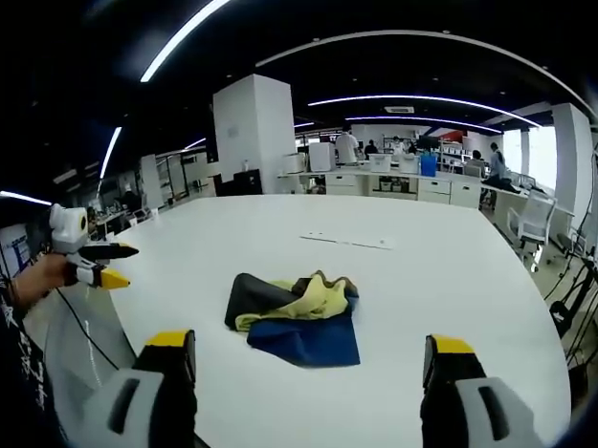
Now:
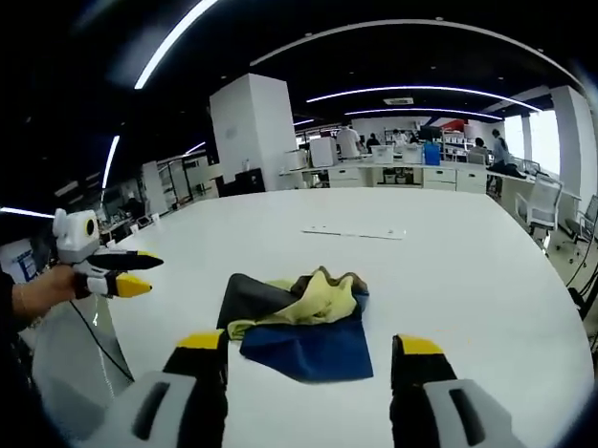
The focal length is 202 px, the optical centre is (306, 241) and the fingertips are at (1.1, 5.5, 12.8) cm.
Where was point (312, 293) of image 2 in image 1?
[311, 293]
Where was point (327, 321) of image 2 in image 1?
[322, 317]
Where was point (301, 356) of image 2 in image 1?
[300, 345]
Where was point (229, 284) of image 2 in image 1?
[235, 282]
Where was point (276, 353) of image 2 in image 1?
[279, 343]
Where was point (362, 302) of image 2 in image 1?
[352, 302]
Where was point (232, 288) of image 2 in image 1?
[239, 286]
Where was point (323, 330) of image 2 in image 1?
[319, 324]
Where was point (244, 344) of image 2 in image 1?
[250, 335]
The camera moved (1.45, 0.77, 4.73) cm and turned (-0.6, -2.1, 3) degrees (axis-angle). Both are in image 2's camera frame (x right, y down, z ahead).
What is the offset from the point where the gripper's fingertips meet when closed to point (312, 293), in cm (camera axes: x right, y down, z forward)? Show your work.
Match in image 1: (311, 293)
Lens distortion: small
Corrected for the turn = (311, 293) rotated by (0.6, 2.1, -3) degrees = (321, 290)
Parallax in x = 321 - 312 = 9 px, too small to triangulate
Estimated depth ~ 25.4 cm
Right of the camera ~ 0.8 cm
Down from the camera ~ 6.8 cm
From the fingertips = (right, down, depth) - fingertips = (0.8, 6.8, 25.4) - (1.1, 5.5, 12.8) = (-0.3, 1.3, 12.6) cm
Between the fingers? no
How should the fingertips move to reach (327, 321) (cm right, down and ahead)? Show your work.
Match in image 1: (322, 317)
Lens distortion: small
Corrected for the turn = (322, 317) rotated by (0.6, 2.1, -3) degrees = (333, 314)
Parallax in y = 314 - 321 = -7 px, too small to triangulate
Estimated depth ~ 25.5 cm
Right of the camera ~ 2.8 cm
Down from the camera ~ 10.9 cm
From the fingertips = (right, down, depth) - fingertips = (2.8, 10.9, 25.5) - (1.1, 5.5, 12.8) = (1.7, 5.4, 12.7) cm
Between the fingers? no
